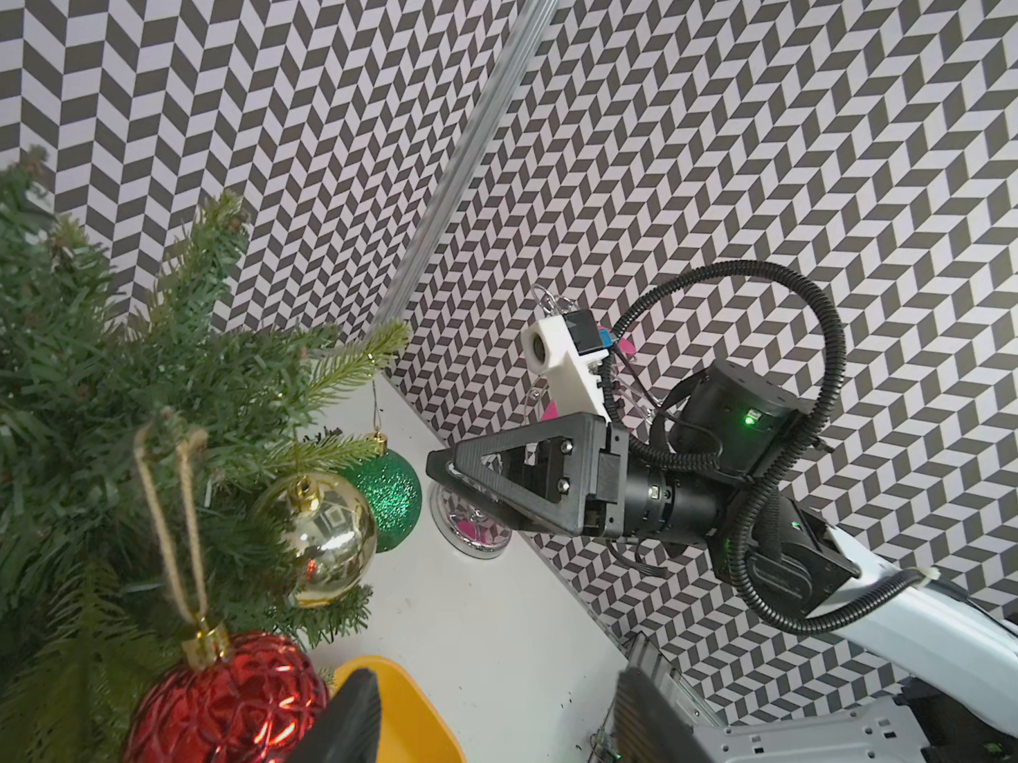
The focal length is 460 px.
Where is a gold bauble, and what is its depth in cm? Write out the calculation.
Pixel: (319, 512)
Endpoints: (294, 474), (348, 588)
Apparent span = √((348 − 294)² + (588 − 474)²) = 126 px
Actual span ≈ 5.3 cm
Depth = focal length × actual span ÷ apparent span = 460 × 5.3 ÷ 126 = 19.3 cm
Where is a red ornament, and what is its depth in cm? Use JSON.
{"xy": [222, 719], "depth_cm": 12.4}
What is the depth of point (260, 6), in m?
0.418
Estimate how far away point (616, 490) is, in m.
0.270
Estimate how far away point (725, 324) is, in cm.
62.9
